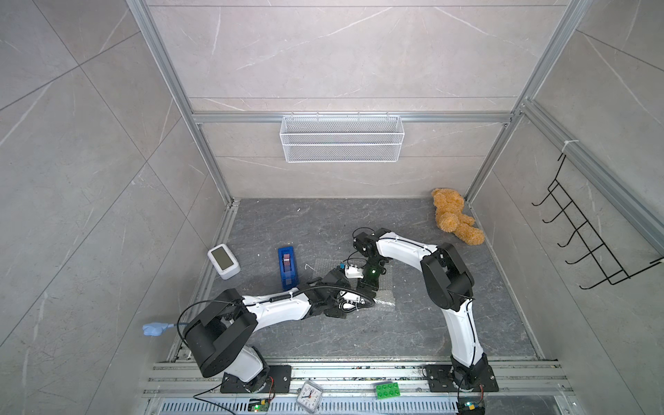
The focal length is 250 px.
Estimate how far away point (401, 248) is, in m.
0.662
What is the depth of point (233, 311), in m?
0.492
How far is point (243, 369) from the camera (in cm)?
58.2
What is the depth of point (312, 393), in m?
0.713
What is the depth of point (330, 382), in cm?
75.9
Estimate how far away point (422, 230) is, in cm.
111.6
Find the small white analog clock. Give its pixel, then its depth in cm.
(309, 395), 70.8 cm
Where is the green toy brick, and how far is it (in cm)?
(390, 390), 70.1 cm
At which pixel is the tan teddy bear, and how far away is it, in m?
(446, 213), 0.967 m
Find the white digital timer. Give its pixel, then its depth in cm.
(223, 260), 96.6 cm
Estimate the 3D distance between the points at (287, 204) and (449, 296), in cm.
86.0
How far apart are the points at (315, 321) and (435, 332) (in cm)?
40.5
